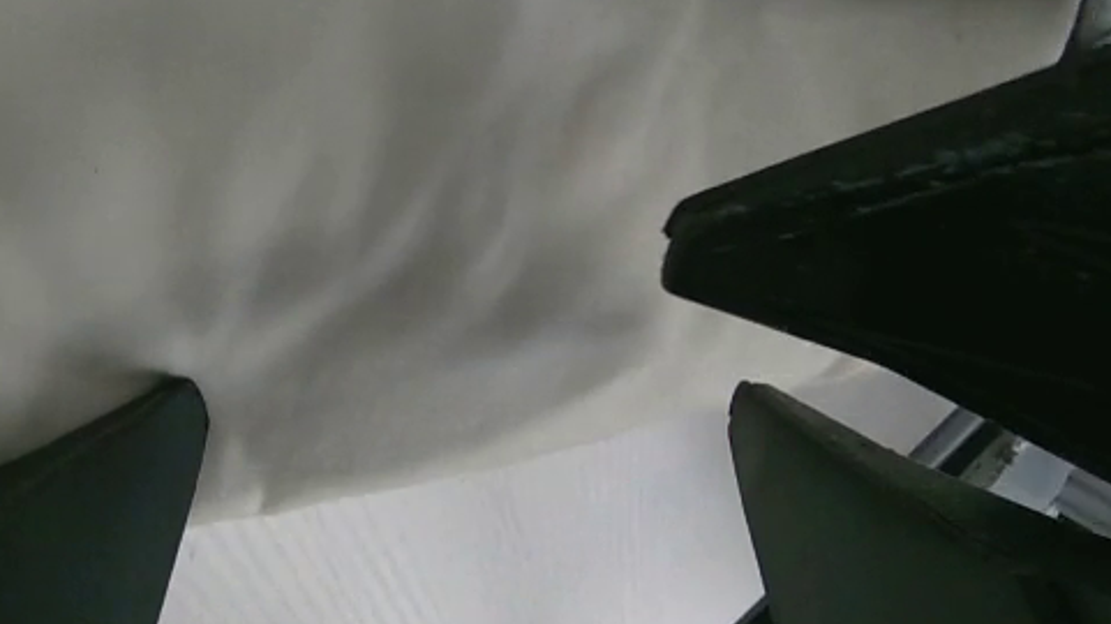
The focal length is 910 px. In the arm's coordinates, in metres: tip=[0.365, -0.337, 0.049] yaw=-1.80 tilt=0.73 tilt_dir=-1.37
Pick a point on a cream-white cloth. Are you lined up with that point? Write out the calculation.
Cream-white cloth: pixel (296, 70)
Going straight down, the gripper lands at: (406, 358)
Offset right in the image ≈ -0.012 m
Offset up in the image ≈ 0.054 m
Image right, in the arm's axes = (cos(yaw), sin(yaw)) = (cos(-1.80), sin(-1.80)) = (-0.227, -0.974)
Image up, in the arm's axes = (-sin(yaw), cos(yaw)) = (0.974, -0.227)
Move = offset right × image right + offset up × image up = -0.012 × (-0.227, -0.974) + 0.054 × (0.974, -0.227) = (0.055, -0.001) m
Target = tip + move = (0.365, -0.337) + (0.055, -0.001) = (0.420, -0.338) m
Length of the move = √(0.055² + (-0.001)²) = 0.055 m
Lined up (within 0.02 m)? 0.055 ≥ 0.02, so no
